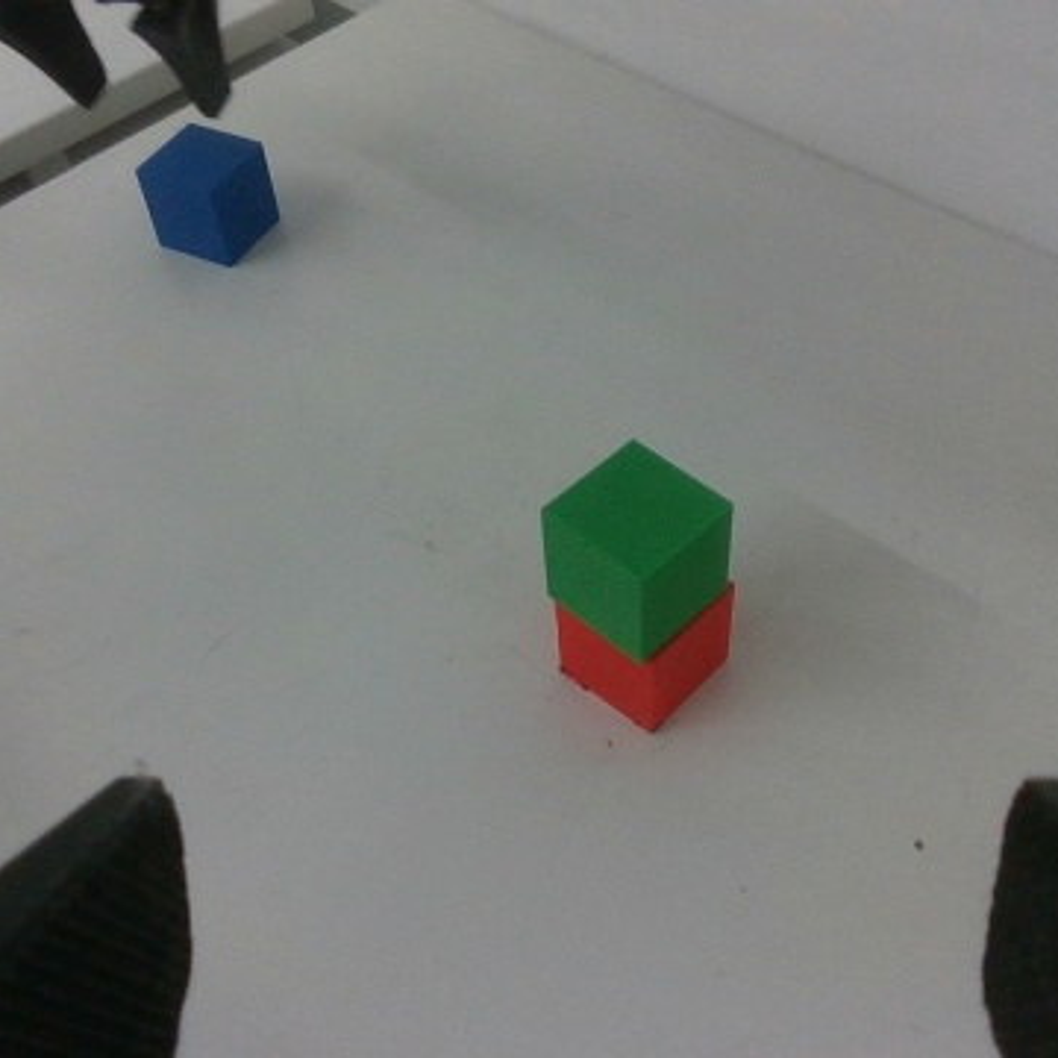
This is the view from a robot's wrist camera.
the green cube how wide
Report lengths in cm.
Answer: About 6.9 cm.
